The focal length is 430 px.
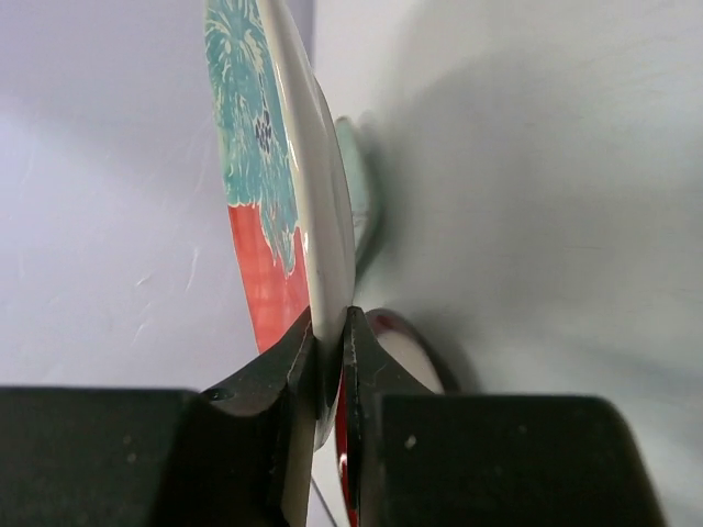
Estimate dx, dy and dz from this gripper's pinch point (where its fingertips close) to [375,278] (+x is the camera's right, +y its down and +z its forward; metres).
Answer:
(0.026, -0.010, 0.220)

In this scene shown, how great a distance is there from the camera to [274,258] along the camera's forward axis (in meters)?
0.24

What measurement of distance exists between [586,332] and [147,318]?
531 millimetres

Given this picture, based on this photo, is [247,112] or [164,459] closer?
[164,459]

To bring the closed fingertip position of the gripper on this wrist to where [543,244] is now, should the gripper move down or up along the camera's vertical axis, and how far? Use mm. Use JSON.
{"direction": "up", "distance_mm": 28}

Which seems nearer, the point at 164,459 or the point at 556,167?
the point at 164,459

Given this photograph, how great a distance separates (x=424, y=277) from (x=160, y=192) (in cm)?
40.5

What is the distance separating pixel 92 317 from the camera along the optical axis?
537 millimetres

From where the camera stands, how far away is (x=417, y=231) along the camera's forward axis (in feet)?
1.00

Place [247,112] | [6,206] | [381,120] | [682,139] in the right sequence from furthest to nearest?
1. [6,206]
2. [381,120]
3. [247,112]
4. [682,139]

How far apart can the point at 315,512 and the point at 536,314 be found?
1.462ft

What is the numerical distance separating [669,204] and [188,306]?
1.794 feet

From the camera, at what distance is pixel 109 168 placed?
52.7 centimetres

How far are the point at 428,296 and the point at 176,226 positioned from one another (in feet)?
1.31

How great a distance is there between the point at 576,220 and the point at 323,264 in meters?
0.12

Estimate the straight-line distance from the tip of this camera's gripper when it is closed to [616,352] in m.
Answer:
0.11

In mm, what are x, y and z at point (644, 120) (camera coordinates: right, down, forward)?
(105, -54, 153)

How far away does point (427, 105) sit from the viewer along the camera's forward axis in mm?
292

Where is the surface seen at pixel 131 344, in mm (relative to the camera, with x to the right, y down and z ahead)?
(-287, 96, 556)

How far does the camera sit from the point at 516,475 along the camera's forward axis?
3.1 centimetres

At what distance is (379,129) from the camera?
1.204 ft

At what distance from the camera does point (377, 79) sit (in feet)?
1.22

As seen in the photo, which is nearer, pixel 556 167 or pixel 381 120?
pixel 556 167

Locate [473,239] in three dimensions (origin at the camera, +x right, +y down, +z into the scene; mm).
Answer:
(69, -17, 244)

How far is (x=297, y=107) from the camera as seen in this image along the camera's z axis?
0.11 m

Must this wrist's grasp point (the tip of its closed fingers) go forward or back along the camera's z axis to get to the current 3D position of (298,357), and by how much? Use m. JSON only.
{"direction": "back", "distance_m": 0.050}

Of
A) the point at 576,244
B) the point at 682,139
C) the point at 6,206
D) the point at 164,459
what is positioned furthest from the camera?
the point at 6,206
